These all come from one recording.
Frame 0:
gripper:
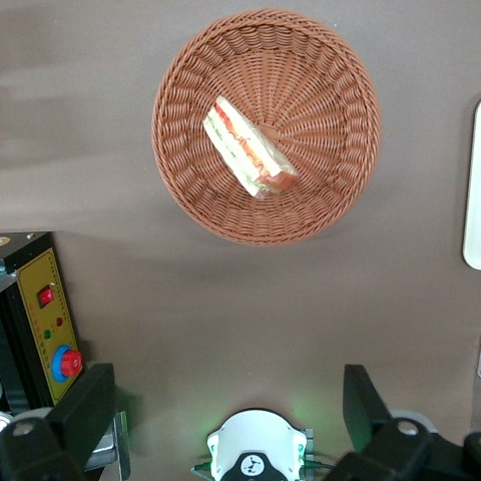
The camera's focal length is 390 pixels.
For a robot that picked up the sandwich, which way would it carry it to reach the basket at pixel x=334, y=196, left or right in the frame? Right.
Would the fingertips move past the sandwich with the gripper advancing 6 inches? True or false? False.
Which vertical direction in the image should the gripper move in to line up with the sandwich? Up.
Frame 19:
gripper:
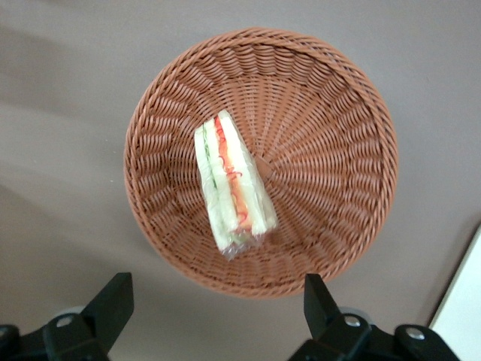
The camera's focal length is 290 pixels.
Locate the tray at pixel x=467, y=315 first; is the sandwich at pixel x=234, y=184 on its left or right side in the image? Left.
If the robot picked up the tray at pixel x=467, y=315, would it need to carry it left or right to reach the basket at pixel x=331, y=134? Left.
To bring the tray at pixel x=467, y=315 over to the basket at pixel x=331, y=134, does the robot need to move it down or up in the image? Up.
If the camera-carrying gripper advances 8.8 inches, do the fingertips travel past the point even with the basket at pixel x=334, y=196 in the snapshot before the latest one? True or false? False.
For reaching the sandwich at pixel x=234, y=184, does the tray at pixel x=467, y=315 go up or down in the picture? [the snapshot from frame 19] Up.
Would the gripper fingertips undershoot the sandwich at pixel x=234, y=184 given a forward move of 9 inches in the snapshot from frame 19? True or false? False.
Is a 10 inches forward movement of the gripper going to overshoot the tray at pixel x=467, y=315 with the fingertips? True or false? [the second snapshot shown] True.
